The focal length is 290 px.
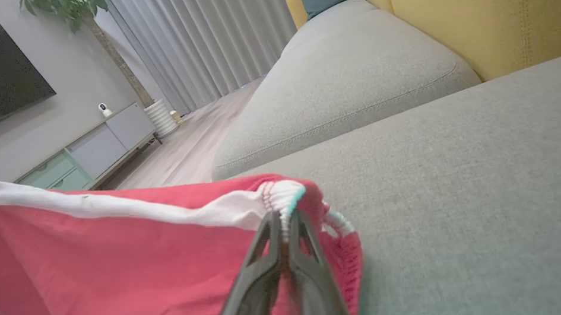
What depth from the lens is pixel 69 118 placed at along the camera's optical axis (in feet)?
8.717

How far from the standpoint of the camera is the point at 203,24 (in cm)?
358.8

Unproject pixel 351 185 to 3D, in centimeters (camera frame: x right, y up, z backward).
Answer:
(6.1, -2.4, -24.9)

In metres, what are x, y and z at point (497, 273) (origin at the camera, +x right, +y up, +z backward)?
(0.105, -0.056, -0.132)

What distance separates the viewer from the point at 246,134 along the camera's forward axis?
64.5 centimetres

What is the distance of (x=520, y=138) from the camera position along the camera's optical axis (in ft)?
0.669

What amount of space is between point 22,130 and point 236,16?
2.377 metres

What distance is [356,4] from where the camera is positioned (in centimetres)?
185.7

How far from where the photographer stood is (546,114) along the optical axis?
0.705ft

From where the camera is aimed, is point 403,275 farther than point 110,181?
No

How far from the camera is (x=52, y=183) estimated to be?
2011 millimetres

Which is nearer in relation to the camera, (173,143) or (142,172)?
(142,172)

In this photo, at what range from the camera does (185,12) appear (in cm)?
355.2

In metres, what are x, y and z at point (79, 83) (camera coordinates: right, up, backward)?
(-1.925, 0.706, -2.877)

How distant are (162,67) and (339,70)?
12.262 ft

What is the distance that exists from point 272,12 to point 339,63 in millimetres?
3059

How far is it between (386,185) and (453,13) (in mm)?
514

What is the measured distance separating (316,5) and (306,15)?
0.494 feet

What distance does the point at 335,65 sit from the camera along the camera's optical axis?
71.0 centimetres

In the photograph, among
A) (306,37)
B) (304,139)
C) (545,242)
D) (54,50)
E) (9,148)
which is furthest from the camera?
(54,50)

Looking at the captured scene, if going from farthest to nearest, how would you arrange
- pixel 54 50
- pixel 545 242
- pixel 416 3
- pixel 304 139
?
1. pixel 54 50
2. pixel 416 3
3. pixel 304 139
4. pixel 545 242

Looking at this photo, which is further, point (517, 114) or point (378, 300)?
point (517, 114)

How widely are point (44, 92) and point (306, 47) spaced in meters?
2.410
